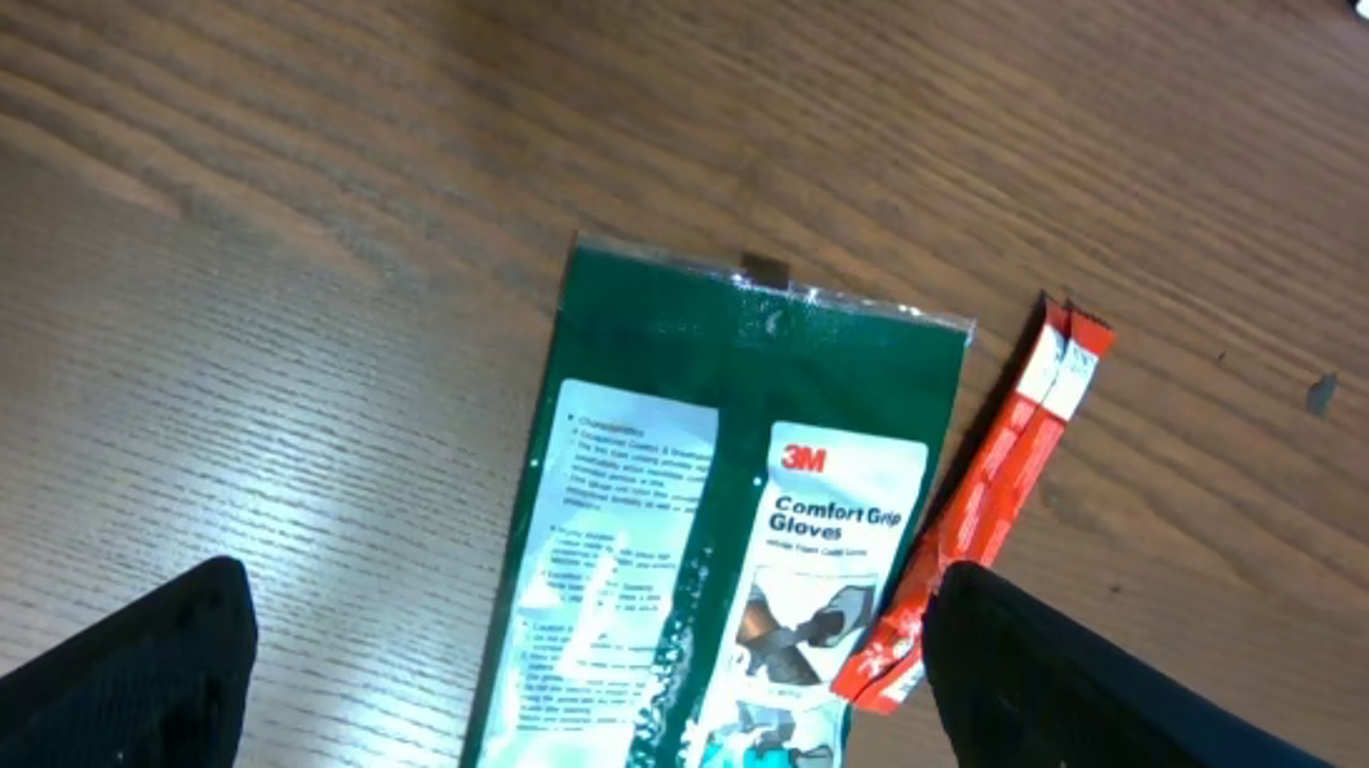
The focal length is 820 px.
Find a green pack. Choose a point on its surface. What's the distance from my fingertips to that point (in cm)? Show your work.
Where the fingertips would meet: at (576, 606), depth ≈ 9.5 cm
Green pack: at (747, 396), depth ≈ 25.7 cm
Forward = object depth − fingertip depth = 25.7 − 9.5 = 16.2 cm
Right of the fingertips ≈ 5.2 cm
Down from the fingertips ≈ -0.9 cm
Straight-line distance = √(forward² + right² + down²) = √(16.2² + 5.2² + (-0.9)²) = 17.0 cm
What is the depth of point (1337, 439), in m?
0.306
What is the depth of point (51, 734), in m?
0.063
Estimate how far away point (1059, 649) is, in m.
0.069
